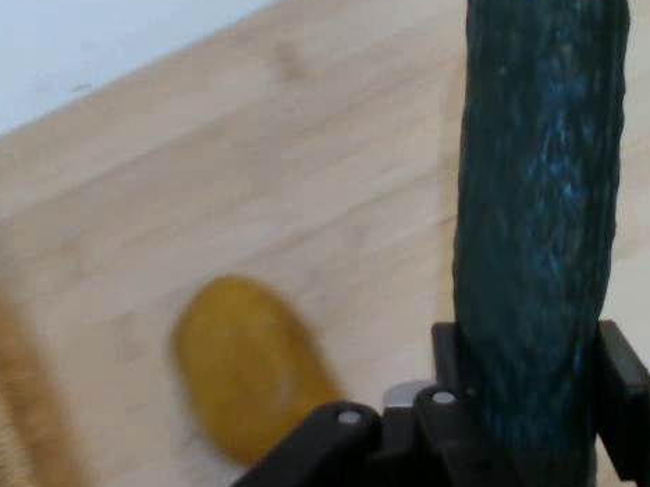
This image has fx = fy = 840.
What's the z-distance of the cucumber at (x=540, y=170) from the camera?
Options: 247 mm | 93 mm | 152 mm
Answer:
152 mm
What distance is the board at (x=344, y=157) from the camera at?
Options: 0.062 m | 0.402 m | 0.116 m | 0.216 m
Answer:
0.402 m
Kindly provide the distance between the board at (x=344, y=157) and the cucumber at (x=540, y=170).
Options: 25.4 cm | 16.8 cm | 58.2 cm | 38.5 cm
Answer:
25.4 cm
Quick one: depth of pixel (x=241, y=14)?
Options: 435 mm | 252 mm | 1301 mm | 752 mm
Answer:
435 mm
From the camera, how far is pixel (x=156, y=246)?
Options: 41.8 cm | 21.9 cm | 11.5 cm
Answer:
41.8 cm
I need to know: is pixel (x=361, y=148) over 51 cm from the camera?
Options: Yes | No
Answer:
No
